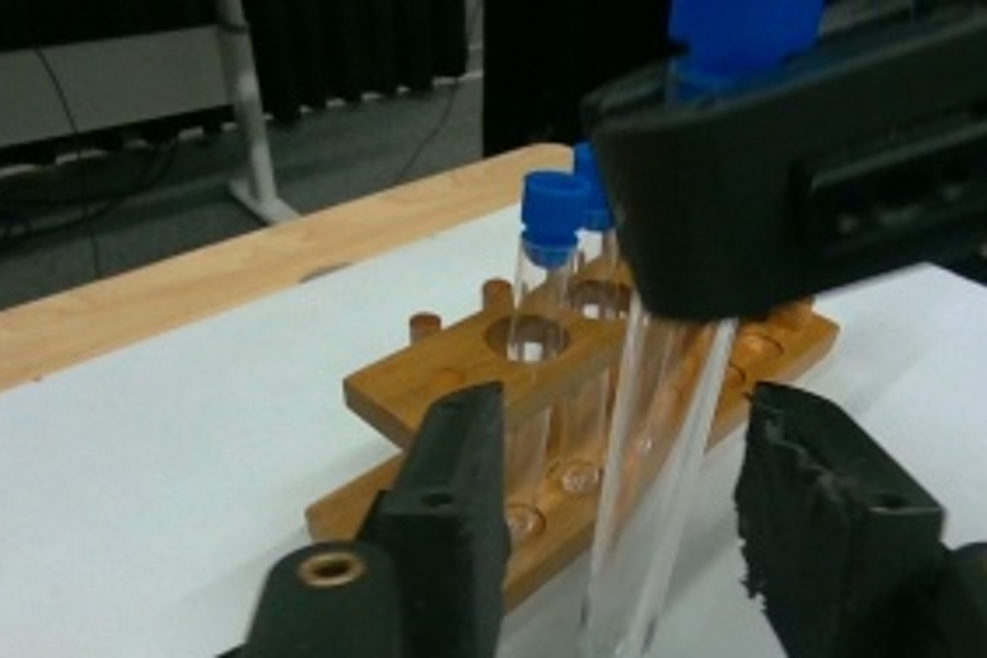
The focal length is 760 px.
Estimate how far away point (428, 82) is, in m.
2.438
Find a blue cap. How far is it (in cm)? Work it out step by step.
Pixel: (750, 36)
Edges: (677, 40), (813, 40)
Apparent span = 813 - 677 = 136 px
Real span ≈ 1.4 cm
Depth = focal length · real span / apparent span = 760 · 1.4 / 136 = 7.8 cm
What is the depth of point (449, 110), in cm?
236.3
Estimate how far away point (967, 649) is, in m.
0.063
